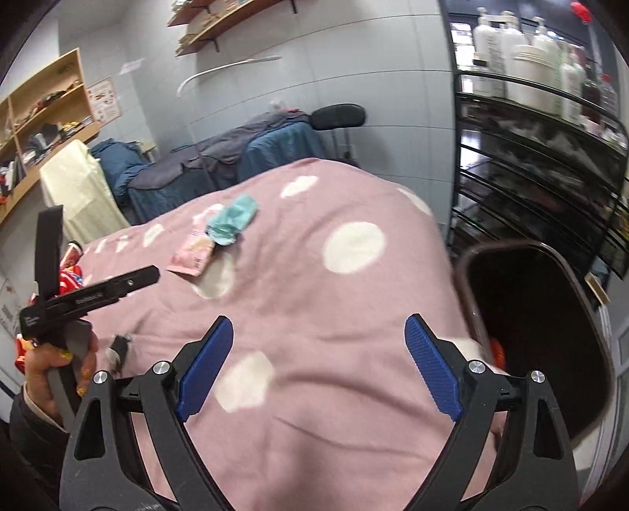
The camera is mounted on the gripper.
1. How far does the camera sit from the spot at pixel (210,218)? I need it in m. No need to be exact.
0.37 metres
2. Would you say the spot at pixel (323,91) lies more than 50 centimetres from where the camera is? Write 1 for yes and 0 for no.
1
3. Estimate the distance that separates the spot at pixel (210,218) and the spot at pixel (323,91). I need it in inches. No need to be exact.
45 inches
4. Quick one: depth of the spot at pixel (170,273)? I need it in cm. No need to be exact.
32 centimetres
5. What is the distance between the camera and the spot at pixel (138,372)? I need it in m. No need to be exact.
0.19 metres
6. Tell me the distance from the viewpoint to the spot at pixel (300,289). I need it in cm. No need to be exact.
26 centimetres
